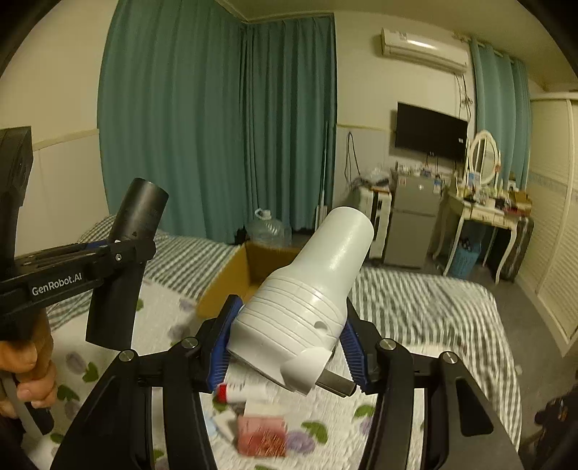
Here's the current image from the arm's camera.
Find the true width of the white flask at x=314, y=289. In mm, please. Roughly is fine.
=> about 38 mm
